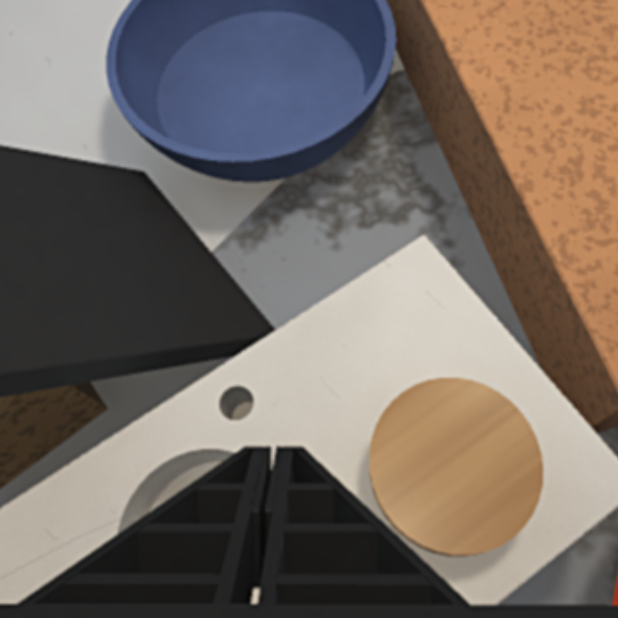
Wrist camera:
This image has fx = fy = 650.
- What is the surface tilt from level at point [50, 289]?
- about 54 deg
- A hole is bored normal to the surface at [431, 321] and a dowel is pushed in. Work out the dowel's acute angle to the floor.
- about 90 deg
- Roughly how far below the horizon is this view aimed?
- about 67 deg
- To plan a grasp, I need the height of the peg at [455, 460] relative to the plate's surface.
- about 1.1 cm
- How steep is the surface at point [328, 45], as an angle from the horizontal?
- about 0 deg
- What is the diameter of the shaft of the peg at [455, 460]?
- about 4.4 cm
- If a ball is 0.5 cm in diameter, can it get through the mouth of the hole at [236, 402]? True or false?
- true
